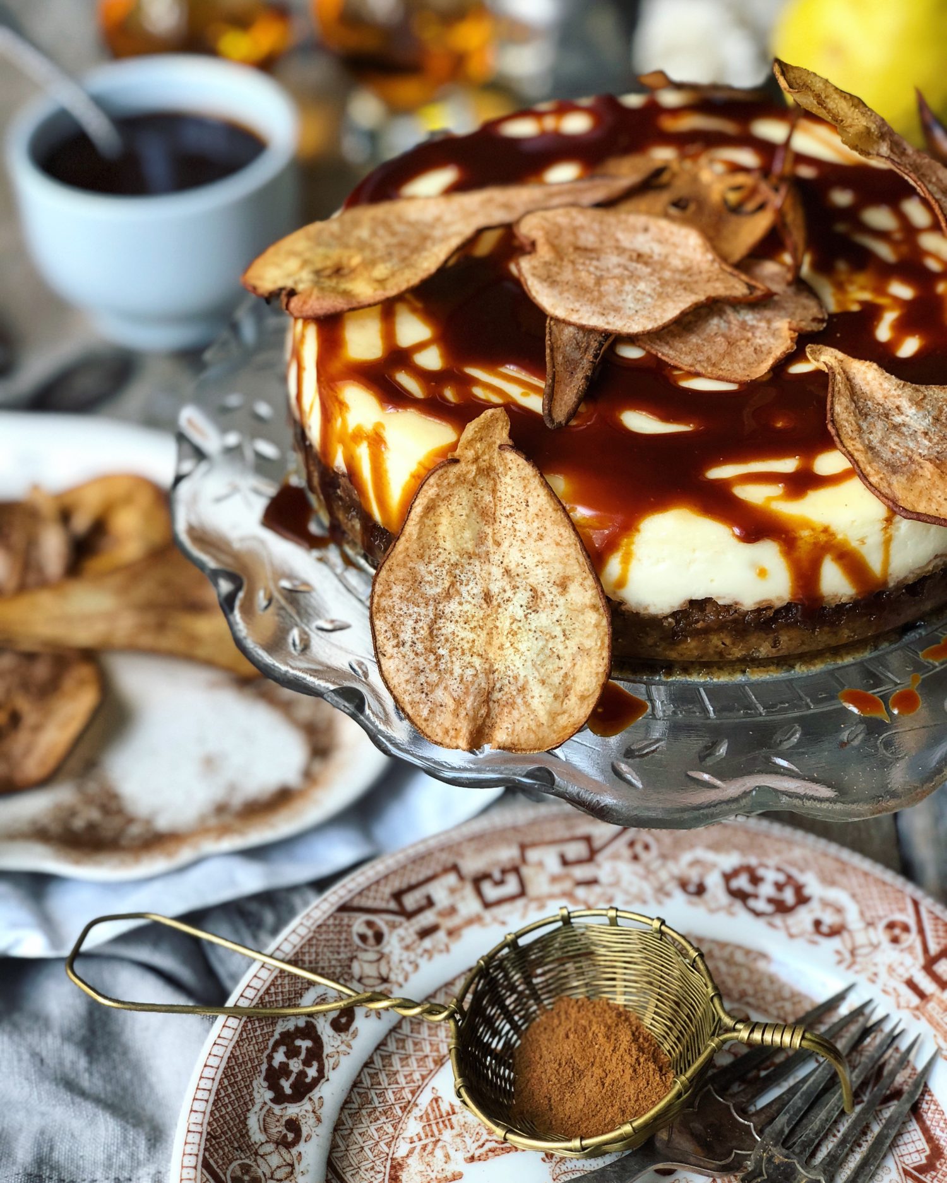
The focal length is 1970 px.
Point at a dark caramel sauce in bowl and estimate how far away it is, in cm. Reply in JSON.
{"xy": [156, 154], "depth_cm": 61.7}
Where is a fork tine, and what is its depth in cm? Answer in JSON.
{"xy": [768, 1052], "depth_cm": 41.0}
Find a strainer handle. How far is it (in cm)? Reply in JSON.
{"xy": [255, 955], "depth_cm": 40.6}
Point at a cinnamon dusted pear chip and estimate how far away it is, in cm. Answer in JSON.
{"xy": [399, 241], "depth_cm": 42.2}
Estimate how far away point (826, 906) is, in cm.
44.3
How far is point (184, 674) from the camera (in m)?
0.51
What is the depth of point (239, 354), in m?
0.51
